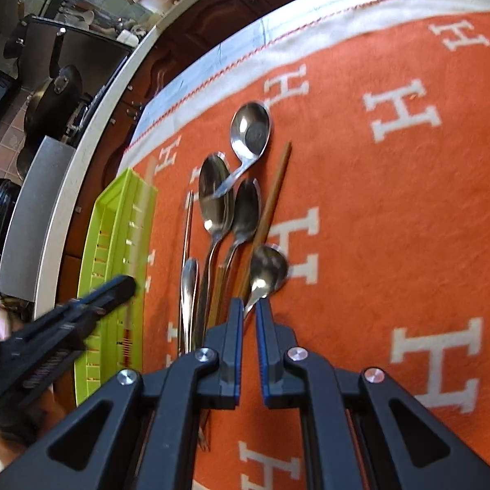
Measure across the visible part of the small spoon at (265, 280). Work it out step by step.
Physical size ≈ 2.0 cm
Endpoints: (249, 279), (282, 283)
Apparent size = √((282 − 249)² + (283 − 279)²) = 33 px
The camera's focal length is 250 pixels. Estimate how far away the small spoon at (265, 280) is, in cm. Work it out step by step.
Depth = focal length × physical size ÷ apparent size = 250 × 2.0 ÷ 33 = 15.2 cm
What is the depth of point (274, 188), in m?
0.17
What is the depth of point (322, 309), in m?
0.12
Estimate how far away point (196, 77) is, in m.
0.35
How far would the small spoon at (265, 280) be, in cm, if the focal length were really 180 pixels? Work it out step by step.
Depth = focal length × physical size ÷ apparent size = 180 × 2.0 ÷ 33 = 10.9 cm
